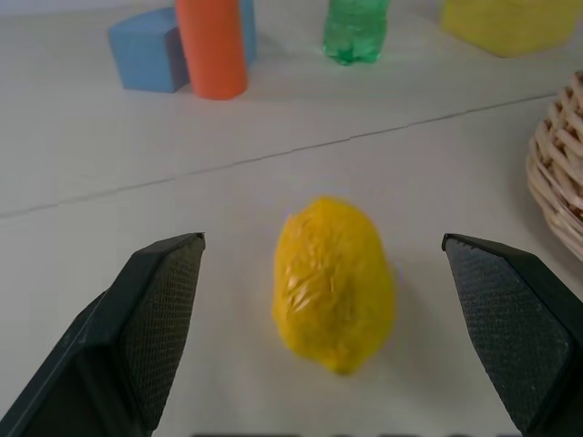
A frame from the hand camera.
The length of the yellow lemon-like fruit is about 7.0 cm.
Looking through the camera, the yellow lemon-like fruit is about 13.0 cm away.
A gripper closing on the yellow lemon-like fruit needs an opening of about 4.7 cm.
